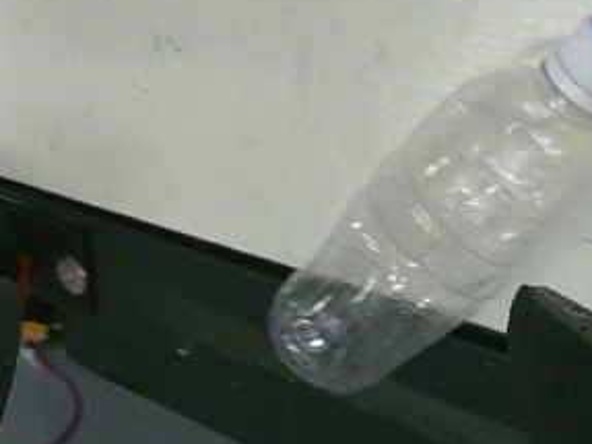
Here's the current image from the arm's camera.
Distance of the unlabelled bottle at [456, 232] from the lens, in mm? 309 mm
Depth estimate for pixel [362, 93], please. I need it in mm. 381 mm
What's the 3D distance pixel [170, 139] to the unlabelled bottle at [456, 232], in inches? 8.7 in
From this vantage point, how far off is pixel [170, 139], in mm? 475 mm
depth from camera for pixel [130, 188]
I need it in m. 0.515 m
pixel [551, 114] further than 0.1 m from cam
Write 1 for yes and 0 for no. 1
